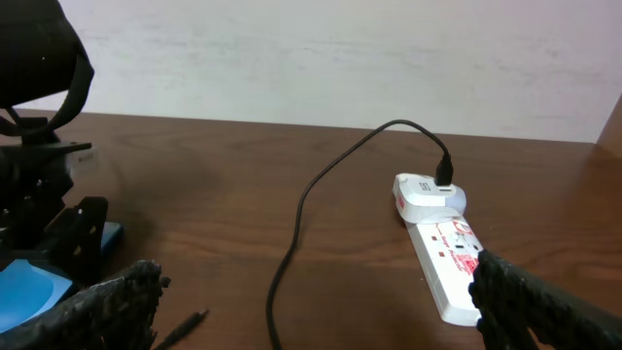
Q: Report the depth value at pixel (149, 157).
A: approximately 47.1 centimeters
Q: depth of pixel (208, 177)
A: approximately 43.3 centimeters
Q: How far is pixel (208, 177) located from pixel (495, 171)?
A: approximately 43.1 centimeters
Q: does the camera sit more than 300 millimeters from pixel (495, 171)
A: yes
